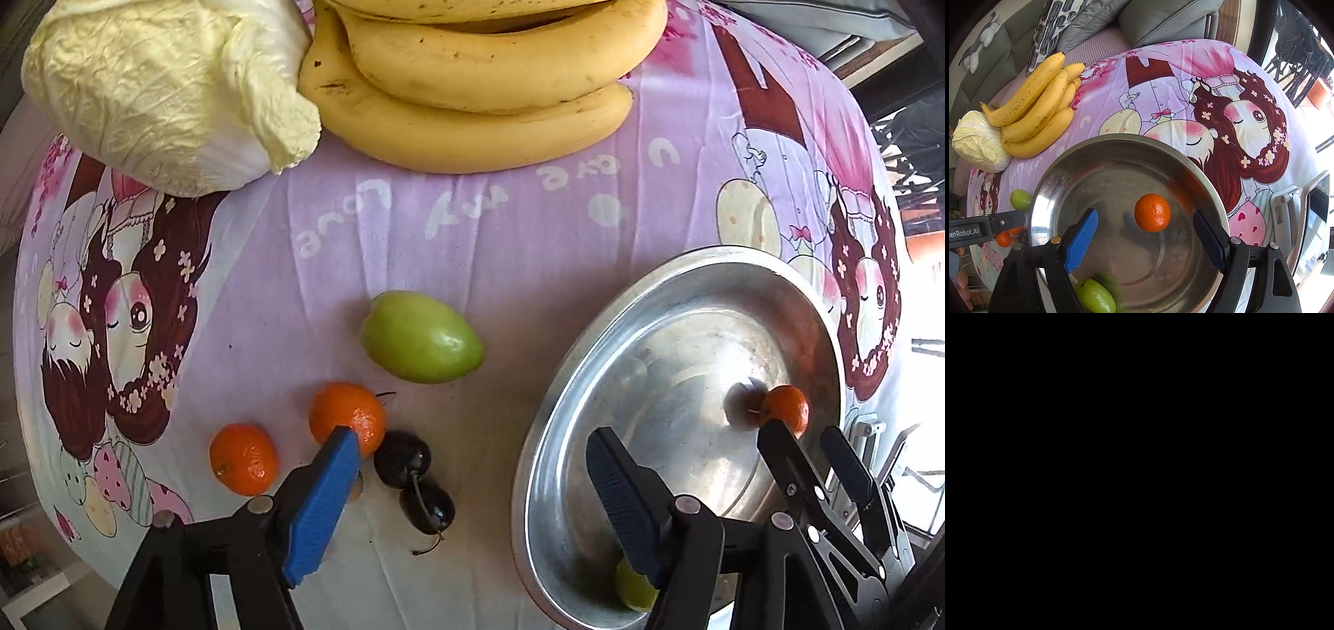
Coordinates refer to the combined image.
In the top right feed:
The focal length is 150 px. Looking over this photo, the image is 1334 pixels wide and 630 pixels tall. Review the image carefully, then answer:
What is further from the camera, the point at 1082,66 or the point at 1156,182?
the point at 1082,66

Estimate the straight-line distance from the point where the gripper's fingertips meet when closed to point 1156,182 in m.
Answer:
0.043

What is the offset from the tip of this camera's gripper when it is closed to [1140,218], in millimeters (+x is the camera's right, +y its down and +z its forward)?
(-4, 7, 1)

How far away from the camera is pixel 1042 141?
0.205 metres

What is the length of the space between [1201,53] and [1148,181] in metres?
0.281

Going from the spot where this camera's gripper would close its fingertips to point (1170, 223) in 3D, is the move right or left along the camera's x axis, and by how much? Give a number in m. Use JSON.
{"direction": "right", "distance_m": 0.026}

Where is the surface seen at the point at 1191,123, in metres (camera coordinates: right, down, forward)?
(0.059, -0.058, 0.171)

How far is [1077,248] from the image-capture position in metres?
0.074

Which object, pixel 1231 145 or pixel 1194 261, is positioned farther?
pixel 1231 145

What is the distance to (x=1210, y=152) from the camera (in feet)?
0.517

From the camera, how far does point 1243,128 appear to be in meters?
0.156

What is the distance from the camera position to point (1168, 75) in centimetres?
21.1

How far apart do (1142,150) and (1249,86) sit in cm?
21.5

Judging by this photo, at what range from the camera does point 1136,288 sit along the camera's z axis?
133mm

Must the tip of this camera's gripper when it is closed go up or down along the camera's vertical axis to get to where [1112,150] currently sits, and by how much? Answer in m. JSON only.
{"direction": "up", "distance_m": 0.059}

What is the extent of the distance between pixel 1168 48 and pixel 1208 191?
309mm

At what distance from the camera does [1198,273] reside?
0.395 ft

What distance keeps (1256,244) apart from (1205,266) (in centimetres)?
6.9

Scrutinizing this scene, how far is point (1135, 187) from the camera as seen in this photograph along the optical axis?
168mm

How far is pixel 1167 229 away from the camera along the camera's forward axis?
0.148 meters

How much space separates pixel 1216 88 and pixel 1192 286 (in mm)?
266

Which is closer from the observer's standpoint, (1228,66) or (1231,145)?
(1231,145)

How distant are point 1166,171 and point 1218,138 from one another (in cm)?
7.9

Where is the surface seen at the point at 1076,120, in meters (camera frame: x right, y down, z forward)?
(-0.114, -0.083, 0.221)

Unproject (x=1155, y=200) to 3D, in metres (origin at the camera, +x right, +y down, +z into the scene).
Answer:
(0.010, 0.028, 0.130)

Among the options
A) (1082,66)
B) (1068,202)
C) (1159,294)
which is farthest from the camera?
(1082,66)

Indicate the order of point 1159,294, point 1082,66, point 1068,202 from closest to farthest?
1. point 1159,294
2. point 1068,202
3. point 1082,66
